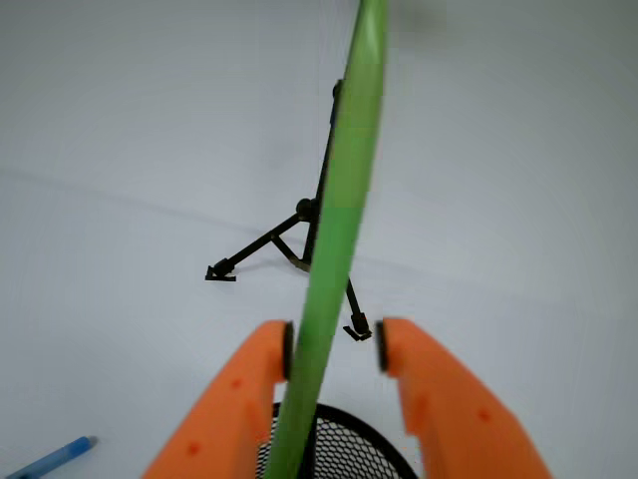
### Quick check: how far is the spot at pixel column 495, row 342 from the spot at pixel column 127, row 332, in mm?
approx 369 mm

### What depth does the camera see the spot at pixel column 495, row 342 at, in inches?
About 15.0 in.

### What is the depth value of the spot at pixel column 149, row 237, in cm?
Somewhere near 41.7 cm.

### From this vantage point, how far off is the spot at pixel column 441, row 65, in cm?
40.0 cm or so.

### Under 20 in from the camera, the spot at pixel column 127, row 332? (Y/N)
Y.

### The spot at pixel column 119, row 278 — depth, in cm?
Its depth is about 34.1 cm.

